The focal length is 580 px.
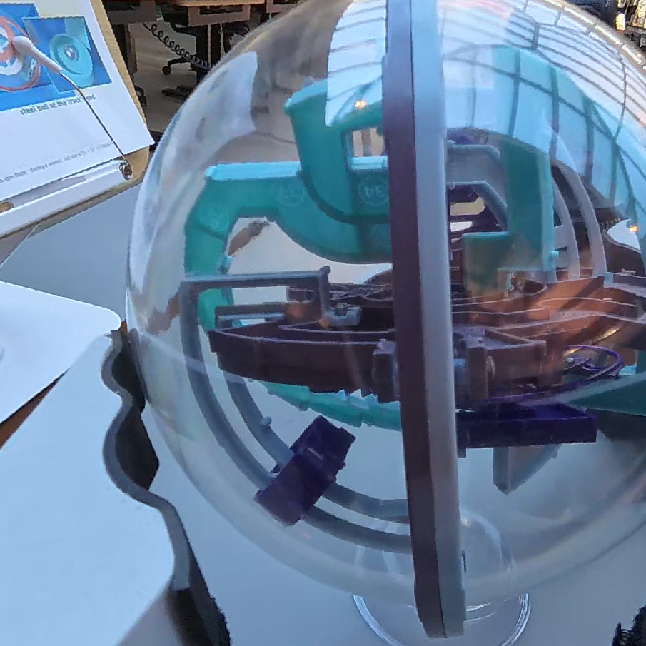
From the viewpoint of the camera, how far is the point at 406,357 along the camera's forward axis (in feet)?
0.270

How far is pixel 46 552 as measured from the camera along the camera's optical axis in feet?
0.264

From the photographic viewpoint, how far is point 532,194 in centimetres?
9.5

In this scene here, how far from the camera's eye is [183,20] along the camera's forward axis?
3289 millimetres

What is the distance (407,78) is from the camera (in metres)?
0.085

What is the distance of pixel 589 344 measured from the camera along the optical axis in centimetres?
9.3

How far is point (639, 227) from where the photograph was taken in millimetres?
95

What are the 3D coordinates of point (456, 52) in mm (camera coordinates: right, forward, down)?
(25, 102, -48)

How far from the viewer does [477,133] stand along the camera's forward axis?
0.316 ft

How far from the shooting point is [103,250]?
66.0 cm
